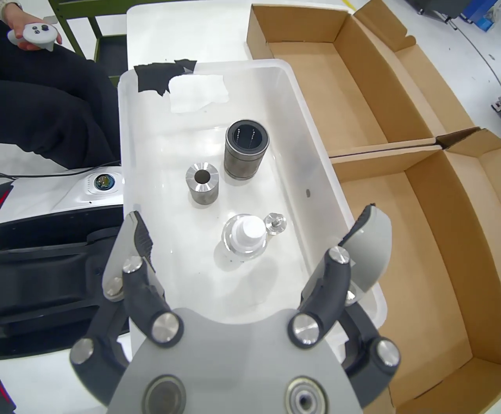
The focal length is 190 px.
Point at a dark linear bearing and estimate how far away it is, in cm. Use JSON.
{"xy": [245, 150], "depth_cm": 21.1}
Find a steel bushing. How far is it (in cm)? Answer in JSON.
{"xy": [201, 184], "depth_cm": 23.1}
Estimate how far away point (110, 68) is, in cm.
88.9
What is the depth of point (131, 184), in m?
0.160
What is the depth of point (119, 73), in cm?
89.2
